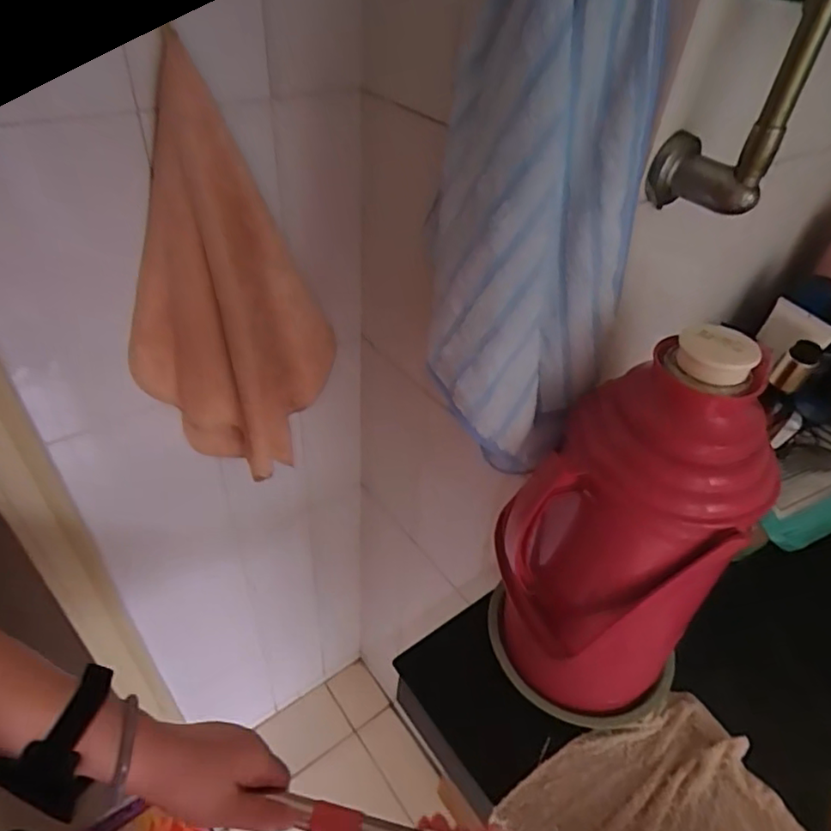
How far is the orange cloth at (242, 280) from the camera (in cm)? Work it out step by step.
Edges: (165, 25), (264, 479)
Real span: about 45.5 cm
Span in pixels = sqrt((264 - 165)^2 + (479 - 25)^2) = 465 px
Focal length: about 580 px
Distance = focal length * real span / span in pixels = 580 * 45.5 / 465 = 56.8 cm
